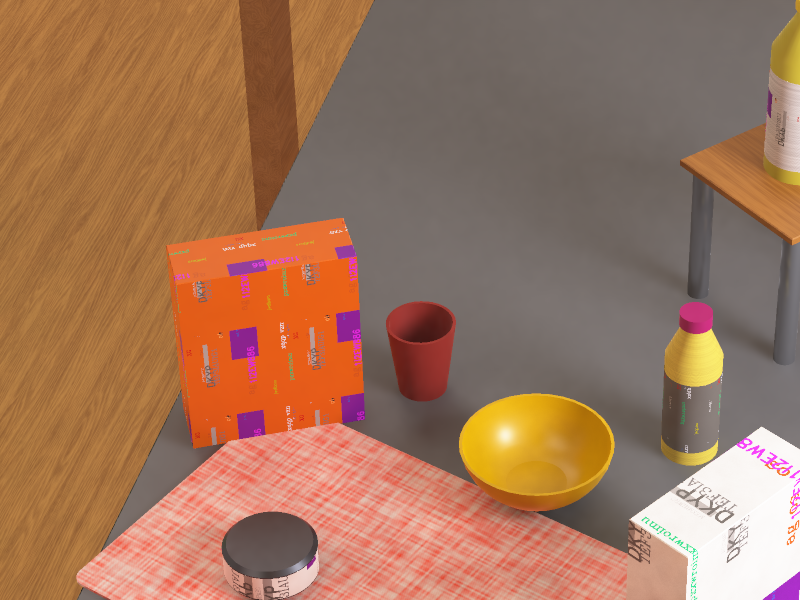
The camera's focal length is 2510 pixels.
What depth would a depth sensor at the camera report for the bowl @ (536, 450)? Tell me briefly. The depth is 2.33 m.
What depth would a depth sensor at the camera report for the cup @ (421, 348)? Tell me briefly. The depth is 2.36 m.
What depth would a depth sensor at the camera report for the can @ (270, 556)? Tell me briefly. The depth is 2.19 m.
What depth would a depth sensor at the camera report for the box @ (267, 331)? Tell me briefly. The depth is 2.30 m.
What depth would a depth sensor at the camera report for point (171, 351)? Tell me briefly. The depth is 3.58 m.
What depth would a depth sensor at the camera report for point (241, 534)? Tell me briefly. The depth is 2.21 m.
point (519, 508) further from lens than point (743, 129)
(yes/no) No.
